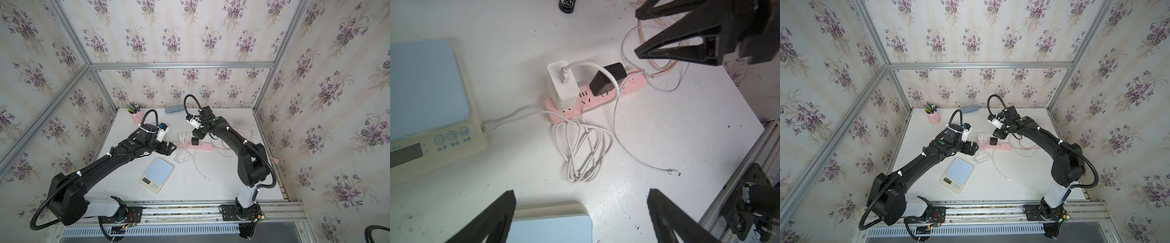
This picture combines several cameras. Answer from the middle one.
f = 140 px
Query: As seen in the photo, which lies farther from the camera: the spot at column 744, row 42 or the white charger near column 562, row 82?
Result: The white charger near column 562, row 82
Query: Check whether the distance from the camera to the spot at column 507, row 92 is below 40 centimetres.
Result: Yep
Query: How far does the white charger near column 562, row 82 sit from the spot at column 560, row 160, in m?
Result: ~0.130 metres
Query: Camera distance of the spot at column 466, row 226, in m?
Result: ~0.065 metres
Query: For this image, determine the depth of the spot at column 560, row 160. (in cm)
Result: ~24.7 centimetres
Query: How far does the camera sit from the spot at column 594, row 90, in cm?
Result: ~25.4 centimetres
